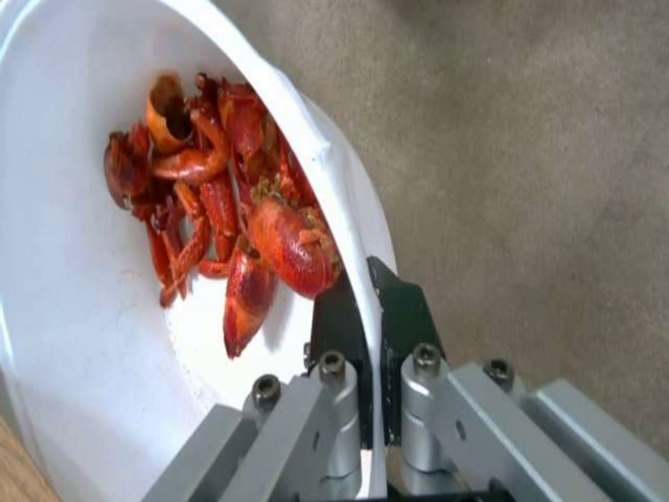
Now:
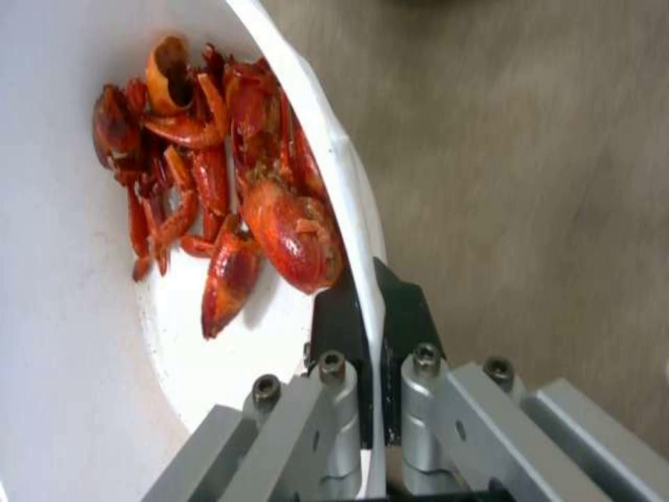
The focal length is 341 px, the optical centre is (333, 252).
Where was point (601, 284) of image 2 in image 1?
[625, 286]
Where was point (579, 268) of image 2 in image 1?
[603, 267]
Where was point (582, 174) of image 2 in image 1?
[615, 166]
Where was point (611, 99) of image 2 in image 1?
[656, 85]
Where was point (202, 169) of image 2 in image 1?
moved
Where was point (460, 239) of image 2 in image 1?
[476, 225]
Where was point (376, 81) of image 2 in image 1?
[398, 47]
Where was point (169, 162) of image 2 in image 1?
moved
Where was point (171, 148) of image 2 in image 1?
moved
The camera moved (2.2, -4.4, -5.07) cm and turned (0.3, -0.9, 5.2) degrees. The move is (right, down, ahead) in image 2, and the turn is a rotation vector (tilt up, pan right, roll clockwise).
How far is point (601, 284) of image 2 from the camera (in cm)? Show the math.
Same point in image 1: (625, 286)
Lens distortion: small, but non-square pixels can throw off triangulation
Depth by eye ≈ 64.2 cm
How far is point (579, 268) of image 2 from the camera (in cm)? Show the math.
Same point in image 1: (603, 267)
Lens distortion: small
Corrected for the turn = (603, 267) rotated by (-0.3, 0.9, -5.2) degrees = (612, 244)
Disparity in x = 612 - 579 = 33 px
Pixels from centre = 612 - 333 = 279 px
Depth = (focal length * move right - pixels from centre * move ahead) / disparity = (341 * 2.2 - 279 * (-5.07)) / 33 = (750.2 - (-1414.53)) / 33 = 2164.73 / 33 = 65.6 cm
